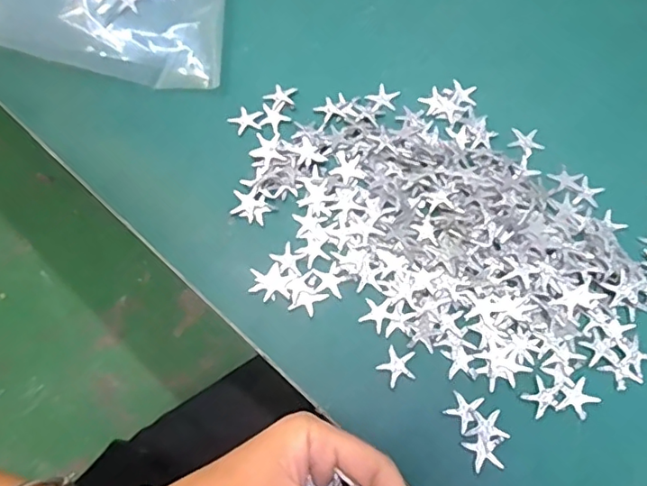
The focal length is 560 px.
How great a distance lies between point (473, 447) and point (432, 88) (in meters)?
0.243

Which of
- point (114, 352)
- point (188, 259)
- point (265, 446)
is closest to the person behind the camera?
point (265, 446)

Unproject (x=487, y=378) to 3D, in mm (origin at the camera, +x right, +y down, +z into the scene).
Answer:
(97, 80, 330)

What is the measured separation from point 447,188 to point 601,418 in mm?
163

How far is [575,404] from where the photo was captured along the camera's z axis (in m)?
0.324

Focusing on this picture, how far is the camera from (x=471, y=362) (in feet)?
1.096

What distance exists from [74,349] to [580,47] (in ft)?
3.301

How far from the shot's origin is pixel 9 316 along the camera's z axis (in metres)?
1.103

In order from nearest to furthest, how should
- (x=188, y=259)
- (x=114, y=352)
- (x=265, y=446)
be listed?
(x=265, y=446), (x=188, y=259), (x=114, y=352)

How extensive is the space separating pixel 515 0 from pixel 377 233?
22.7 centimetres

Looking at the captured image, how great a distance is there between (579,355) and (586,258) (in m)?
0.060

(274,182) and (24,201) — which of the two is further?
(24,201)

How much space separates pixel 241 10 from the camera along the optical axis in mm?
430

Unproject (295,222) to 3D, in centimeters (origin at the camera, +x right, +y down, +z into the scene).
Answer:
(-1.9, -1.4, 37.0)

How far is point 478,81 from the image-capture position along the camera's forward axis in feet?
1.340

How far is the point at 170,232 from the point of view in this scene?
382 mm

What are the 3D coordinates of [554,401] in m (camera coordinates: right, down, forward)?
(0.134, 0.092, 0.324)

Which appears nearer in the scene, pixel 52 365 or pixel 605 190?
pixel 605 190

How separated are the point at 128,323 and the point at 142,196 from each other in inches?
29.93

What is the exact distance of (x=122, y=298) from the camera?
110.0 cm

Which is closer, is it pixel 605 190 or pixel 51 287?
pixel 605 190

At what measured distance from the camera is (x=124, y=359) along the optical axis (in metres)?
1.072

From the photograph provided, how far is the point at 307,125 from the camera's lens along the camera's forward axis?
391 millimetres
